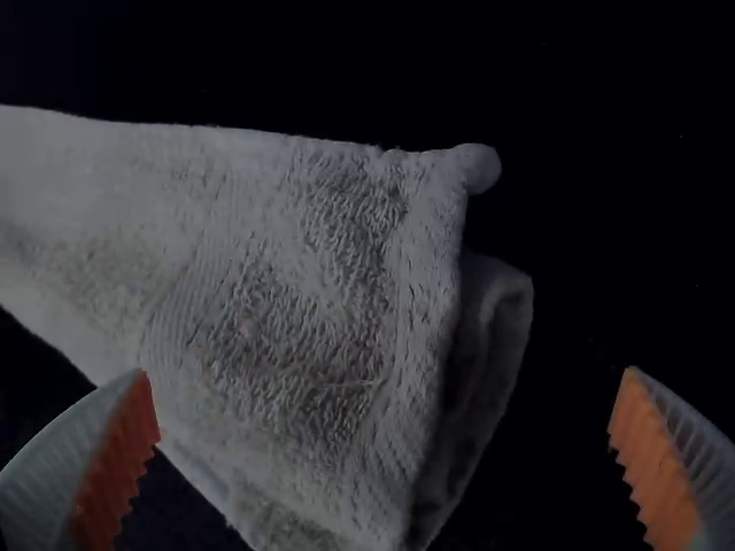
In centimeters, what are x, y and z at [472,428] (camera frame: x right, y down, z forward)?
(2.3, 3.4, 14.8)

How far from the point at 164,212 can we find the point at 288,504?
0.349ft

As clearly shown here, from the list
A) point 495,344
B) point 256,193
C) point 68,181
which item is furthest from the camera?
point 68,181

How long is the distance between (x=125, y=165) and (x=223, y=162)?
54mm

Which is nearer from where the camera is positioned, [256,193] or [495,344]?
[495,344]

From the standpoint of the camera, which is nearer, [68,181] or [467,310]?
[467,310]

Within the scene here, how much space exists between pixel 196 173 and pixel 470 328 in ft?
0.354

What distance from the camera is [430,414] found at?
5.81 inches

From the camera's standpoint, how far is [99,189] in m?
0.224

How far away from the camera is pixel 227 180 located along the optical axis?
0.193 meters

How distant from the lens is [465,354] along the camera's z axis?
0.148 m

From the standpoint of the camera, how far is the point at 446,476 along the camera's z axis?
0.149 meters

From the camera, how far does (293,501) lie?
163mm

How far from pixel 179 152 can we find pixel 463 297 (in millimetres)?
116

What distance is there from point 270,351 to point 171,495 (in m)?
0.075

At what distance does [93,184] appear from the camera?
227 mm

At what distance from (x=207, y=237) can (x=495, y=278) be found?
0.094 m

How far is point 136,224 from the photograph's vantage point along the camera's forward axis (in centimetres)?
21.1

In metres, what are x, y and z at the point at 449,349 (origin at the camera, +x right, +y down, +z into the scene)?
(0.017, 0.014, 0.147)

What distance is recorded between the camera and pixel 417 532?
0.148 m

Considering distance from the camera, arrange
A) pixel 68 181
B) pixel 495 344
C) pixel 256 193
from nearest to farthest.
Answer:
pixel 495 344, pixel 256 193, pixel 68 181

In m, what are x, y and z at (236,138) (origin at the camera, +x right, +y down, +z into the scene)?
(-0.044, -0.047, 0.190)

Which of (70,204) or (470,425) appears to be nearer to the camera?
(470,425)
